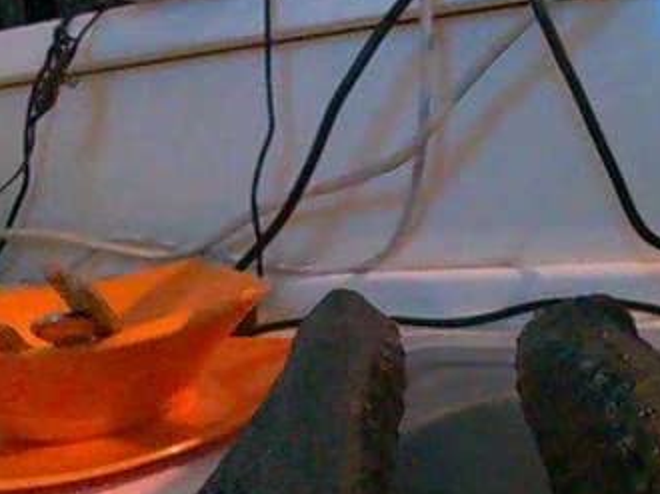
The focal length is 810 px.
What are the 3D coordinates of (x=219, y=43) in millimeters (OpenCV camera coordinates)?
(-75, -140, 565)

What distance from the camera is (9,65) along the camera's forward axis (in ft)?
2.151

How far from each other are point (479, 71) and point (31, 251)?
41.8cm

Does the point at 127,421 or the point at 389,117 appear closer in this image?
the point at 127,421

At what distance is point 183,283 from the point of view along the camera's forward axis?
49.2 cm

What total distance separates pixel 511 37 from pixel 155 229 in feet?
1.039

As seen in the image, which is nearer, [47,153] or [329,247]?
[329,247]

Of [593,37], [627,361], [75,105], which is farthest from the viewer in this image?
[75,105]

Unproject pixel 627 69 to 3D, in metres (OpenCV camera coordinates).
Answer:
(0.174, -0.104, 0.455)

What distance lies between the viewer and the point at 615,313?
9.4cm

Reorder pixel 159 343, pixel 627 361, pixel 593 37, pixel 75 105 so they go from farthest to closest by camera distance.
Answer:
pixel 75 105, pixel 593 37, pixel 159 343, pixel 627 361

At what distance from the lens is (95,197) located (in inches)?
25.38

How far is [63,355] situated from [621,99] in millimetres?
331

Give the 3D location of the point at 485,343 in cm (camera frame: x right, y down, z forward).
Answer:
(9.3, 5.8, 47.0)

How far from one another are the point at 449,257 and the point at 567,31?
0.161m

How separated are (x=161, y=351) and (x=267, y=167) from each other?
22.2 centimetres

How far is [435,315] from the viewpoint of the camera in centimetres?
52.0

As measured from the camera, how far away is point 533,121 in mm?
483

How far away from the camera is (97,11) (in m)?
0.600

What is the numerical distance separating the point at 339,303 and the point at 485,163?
1.366ft

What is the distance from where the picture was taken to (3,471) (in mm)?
364

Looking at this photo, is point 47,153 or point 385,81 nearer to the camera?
point 385,81

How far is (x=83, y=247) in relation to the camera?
65.0 cm
